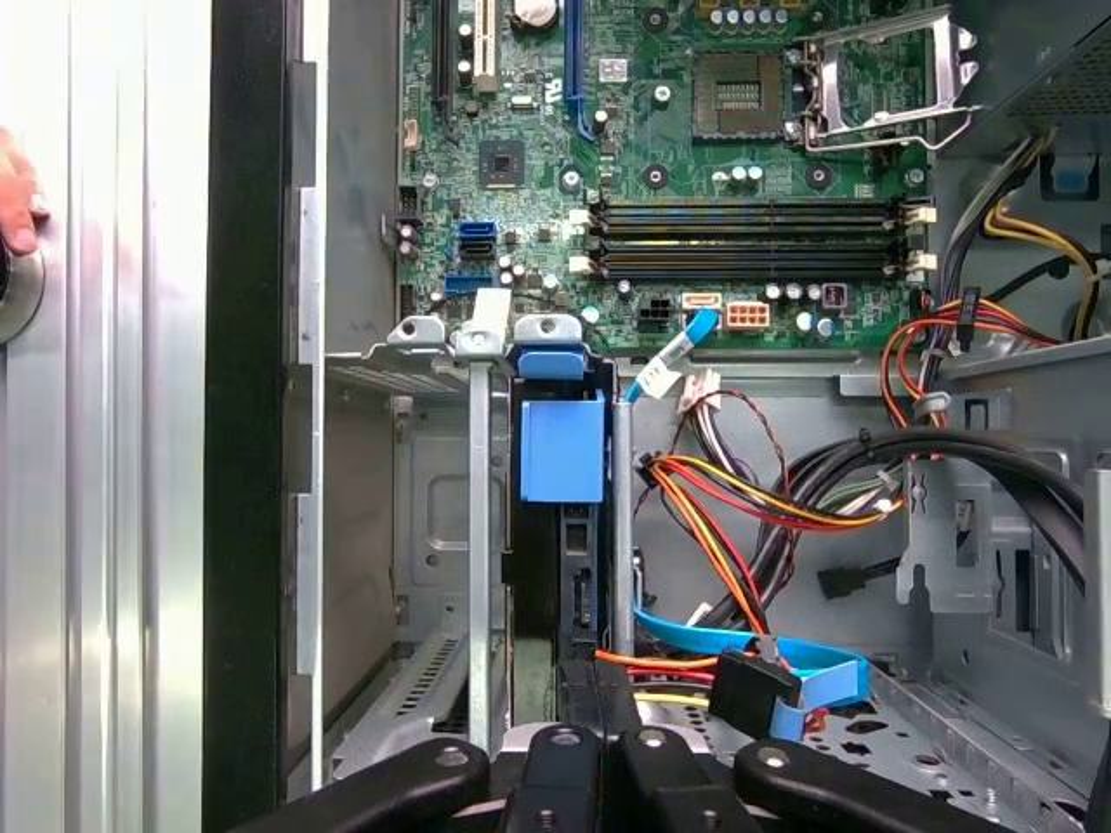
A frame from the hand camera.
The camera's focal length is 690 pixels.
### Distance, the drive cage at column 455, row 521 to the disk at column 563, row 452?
The Euclidean distance from the drive cage to the disk measures 16.9 cm.

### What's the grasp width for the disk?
Side to side, the width of the disk is about 2.2 cm.

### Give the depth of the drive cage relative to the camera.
The camera is separated from the drive cage by 33.4 cm.

